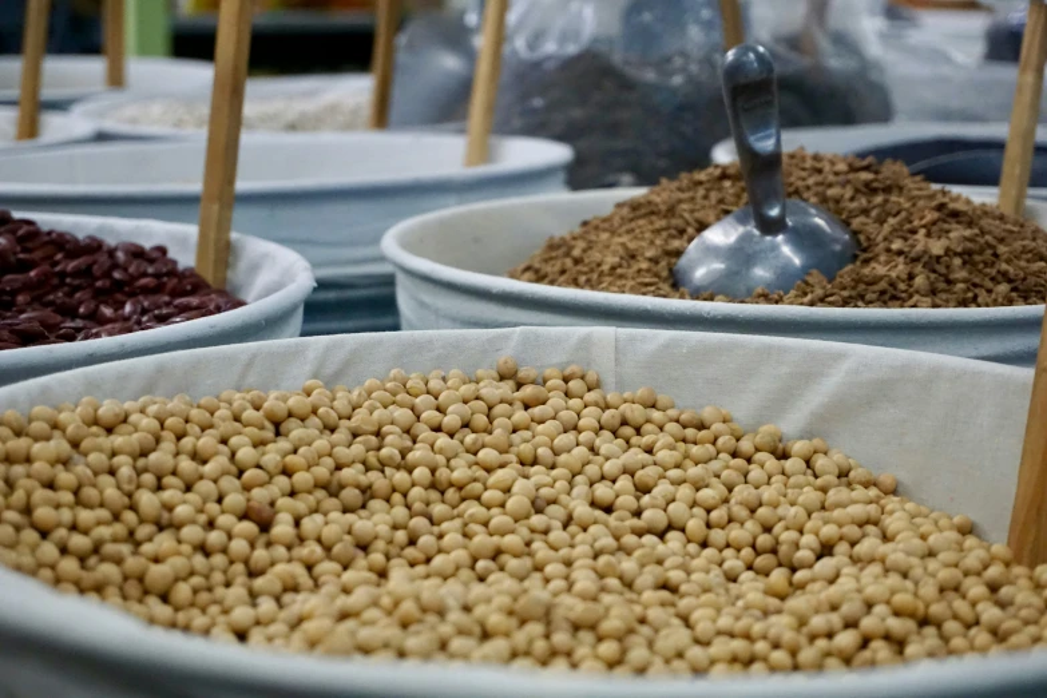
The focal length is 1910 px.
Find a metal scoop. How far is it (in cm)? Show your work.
Location: (769, 215)
Endpoints: (750, 44), (766, 288)
Span in the image = sqrt((766 - 750)^2 + (288 - 44)^2) = 245 px
True span ≈ 14.2 cm
Distance from the camera = focal length * true span / span in the image = 1910 * 14.2 / 245 = 110.7 cm
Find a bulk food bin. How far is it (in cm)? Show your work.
Location: (257, 108)
Endpoints: (70, 111), (369, 98)
Span in the image = sqrt((369 - 70)^2 + (111 - 98)^2) = 299 px
True span ≈ 28.4 cm
Distance from the camera = focal length * true span / span in the image = 1910 * 28.4 / 299 = 181.4 cm
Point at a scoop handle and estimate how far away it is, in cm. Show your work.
Location: (757, 131)
Endpoints: (744, 44), (772, 234)
Span in the image = sqrt((772 - 744)^2 + (234 - 44)^2) = 192 px
True span ≈ 10.9 cm
Distance from the camera = focal length * true span / span in the image = 1910 * 10.9 / 192 = 108.4 cm
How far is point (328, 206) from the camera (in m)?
1.245
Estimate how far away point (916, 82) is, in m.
1.826
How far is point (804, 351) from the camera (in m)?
0.980
